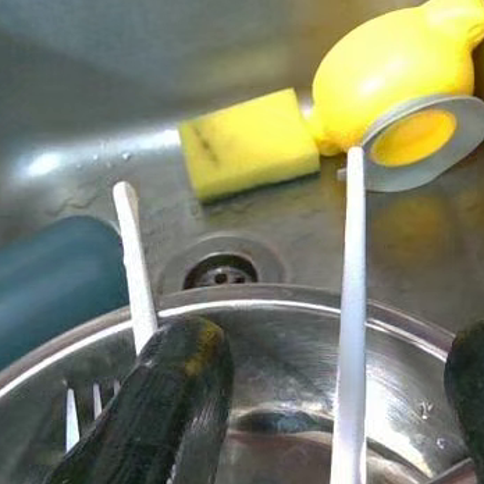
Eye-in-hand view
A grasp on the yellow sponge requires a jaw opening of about 9.0 centimeters.
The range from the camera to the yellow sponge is 40.0 centimeters.
